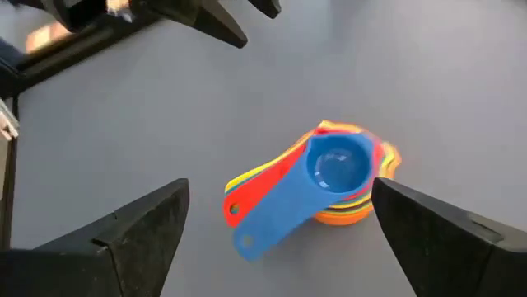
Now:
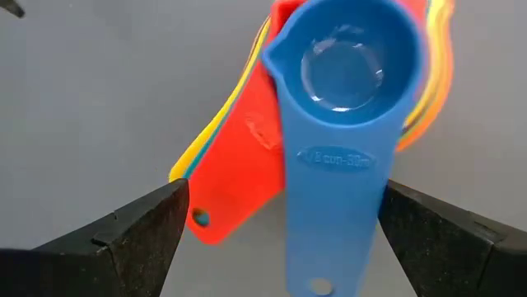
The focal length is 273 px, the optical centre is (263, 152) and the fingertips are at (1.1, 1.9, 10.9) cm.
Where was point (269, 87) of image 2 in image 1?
[301, 152]
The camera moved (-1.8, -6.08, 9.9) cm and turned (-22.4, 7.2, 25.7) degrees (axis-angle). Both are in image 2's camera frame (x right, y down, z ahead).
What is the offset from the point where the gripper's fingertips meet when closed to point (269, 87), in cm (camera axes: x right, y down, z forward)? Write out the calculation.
In image 1: (301, 152)
Lens distortion: small
With the camera's turn undone = (301, 152) rotated by (22.4, -7.2, -25.7) degrees = (240, 33)
Disparity in y = 33 - 87 = -54 px
Pixels from centre = 33 - 152 = -119 px
Depth = (focal length * move down - pixels from centre * move ahead) / disparity = (273 * (-6.08) - (-119) * 9.9) / (-54) = (-1659.84 - (-1178.1)) / (-54) = -481.74 / (-54) = 8.9 cm
Right of the camera = (x - centre x) * depth / focal length = (269 - 263) * 8.9 / 273 = 0.2 cm
Down from the camera = (y - centre y) * depth / focal length = (87 - 152) * 8.9 / 273 = -2.1 cm
From the fingertips = (right, down, depth) - fingertips = (0.2, -2.1, 8.9) - (1.1, 1.9, 10.9) = (-0.9, -4.0, -2.0) cm
Is that point where the fingertips would close? no
